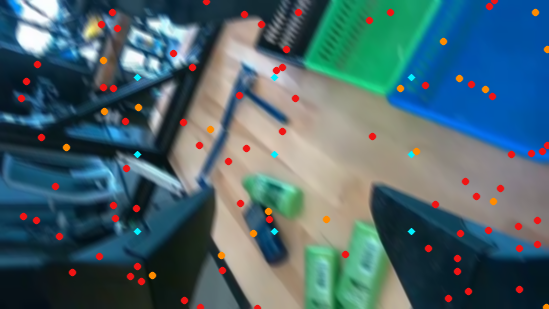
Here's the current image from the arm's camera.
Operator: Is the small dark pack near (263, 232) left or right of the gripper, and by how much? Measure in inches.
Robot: left: 0.9 inches
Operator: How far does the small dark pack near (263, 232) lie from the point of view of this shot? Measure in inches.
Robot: 14.2 inches
